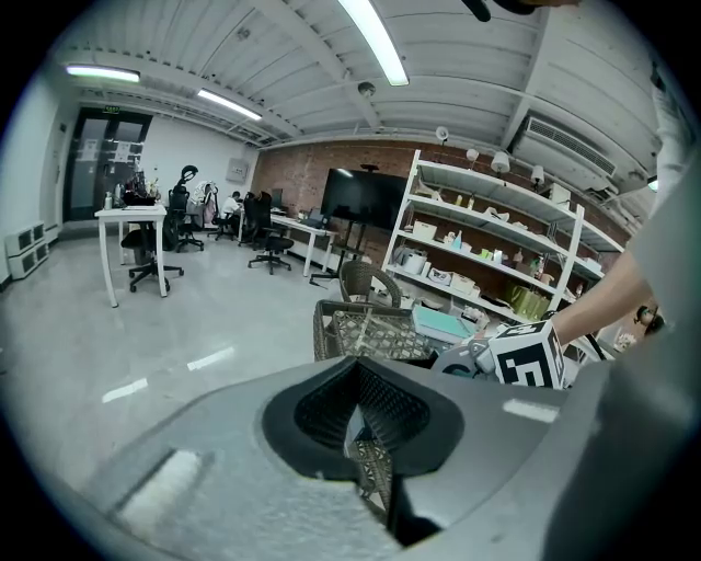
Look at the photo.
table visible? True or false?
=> true
